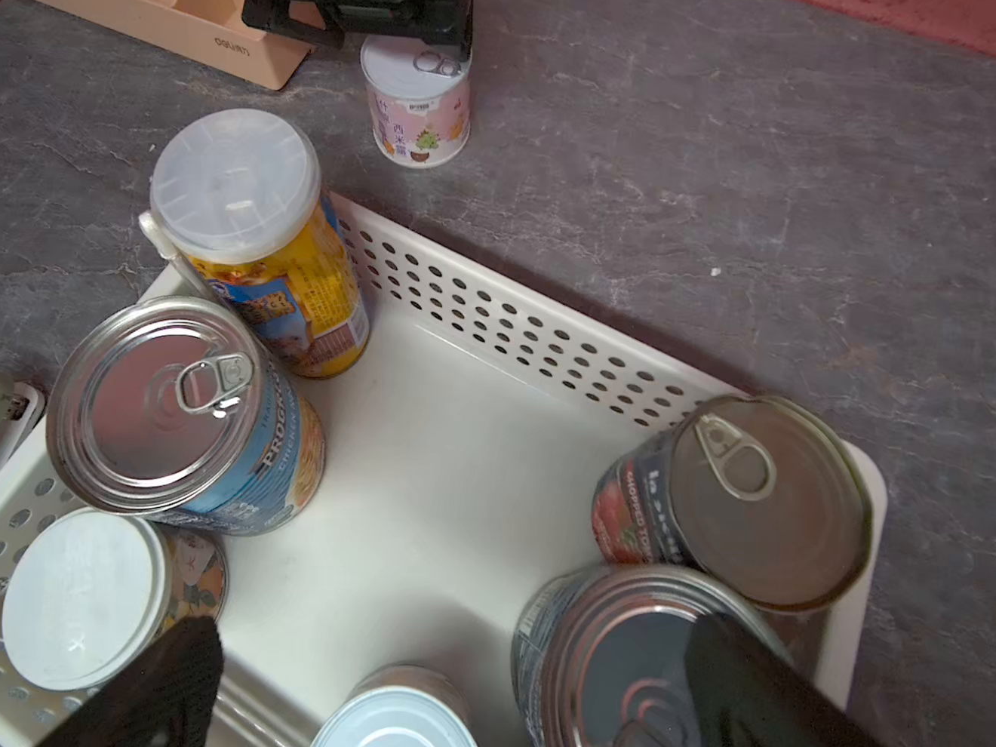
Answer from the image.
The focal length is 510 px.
Can the hand, opened 4 cm, get around the short pull-tab tin seen at (733, 450)? True or false?
Answer: true
How far off is the silver-topped can seen at (185, 434) from the brown-topped can seen at (738, 496)? (Unit: cm)
Answer: Approximately 21.4 cm.
Which one's nearer, the pink can seen at (416, 78) or the brown-topped can seen at (738, 496)?
Answer: Looks like the brown-topped can.
